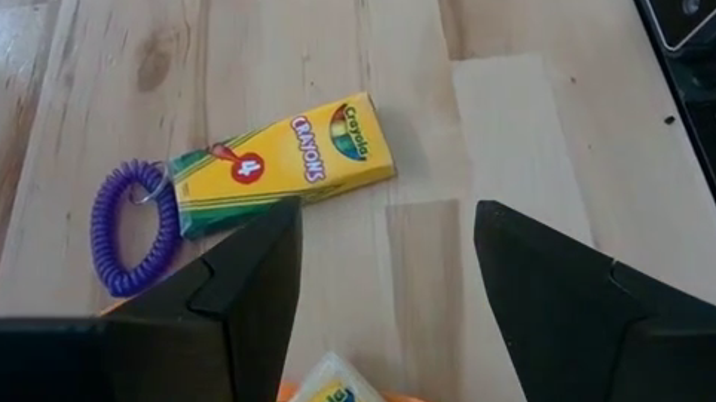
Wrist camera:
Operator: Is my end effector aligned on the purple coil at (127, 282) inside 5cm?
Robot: No
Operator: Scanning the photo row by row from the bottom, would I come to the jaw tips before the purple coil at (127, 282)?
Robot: No.
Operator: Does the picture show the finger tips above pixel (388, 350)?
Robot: Yes.
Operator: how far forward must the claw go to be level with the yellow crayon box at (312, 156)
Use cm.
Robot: Something like 10.1cm.
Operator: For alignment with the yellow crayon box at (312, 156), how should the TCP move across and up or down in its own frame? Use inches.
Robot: The gripper should go 0.9in left and 0.9in down.
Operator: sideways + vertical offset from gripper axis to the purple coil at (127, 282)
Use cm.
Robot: The gripper should go 10.3cm left and 7.1cm down.
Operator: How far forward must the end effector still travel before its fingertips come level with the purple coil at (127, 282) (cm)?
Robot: About 7.5cm, forward only.
